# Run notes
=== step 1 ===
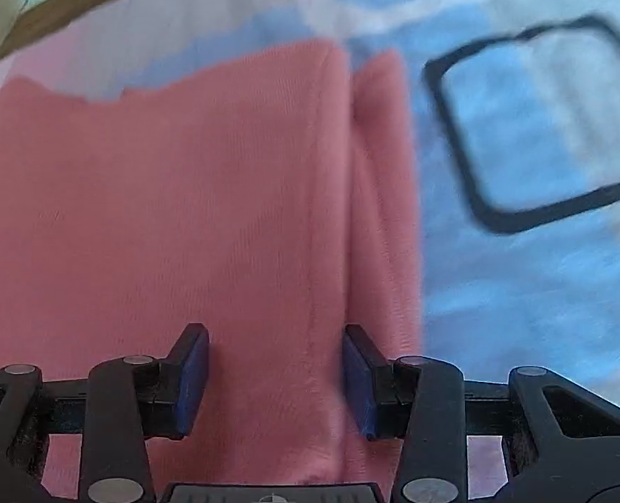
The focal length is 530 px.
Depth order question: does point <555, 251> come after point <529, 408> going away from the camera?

Yes.

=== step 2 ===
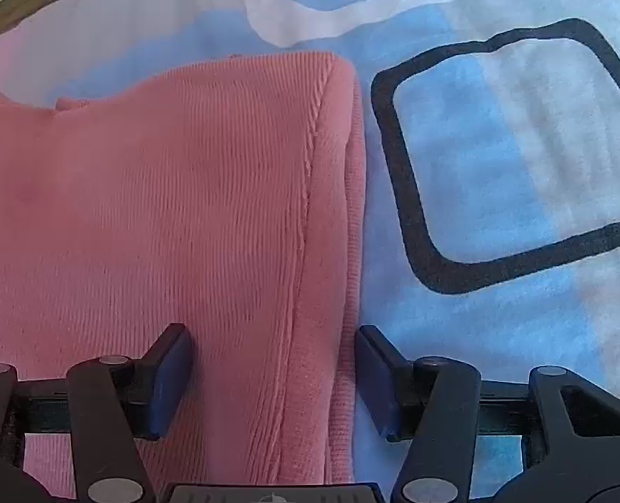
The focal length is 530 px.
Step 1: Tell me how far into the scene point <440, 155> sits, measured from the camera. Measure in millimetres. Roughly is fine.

218 millimeters.

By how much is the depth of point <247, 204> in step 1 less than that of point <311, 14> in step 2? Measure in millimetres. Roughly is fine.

84 millimeters.

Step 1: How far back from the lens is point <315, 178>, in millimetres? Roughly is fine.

175 millimeters.

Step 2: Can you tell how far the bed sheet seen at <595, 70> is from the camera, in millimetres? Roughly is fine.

183 millimeters.

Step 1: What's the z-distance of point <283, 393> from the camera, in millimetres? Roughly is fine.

137 millimeters.

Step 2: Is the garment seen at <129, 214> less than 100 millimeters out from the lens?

No.

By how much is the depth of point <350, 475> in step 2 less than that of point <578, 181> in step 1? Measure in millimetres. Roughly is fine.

65 millimeters.

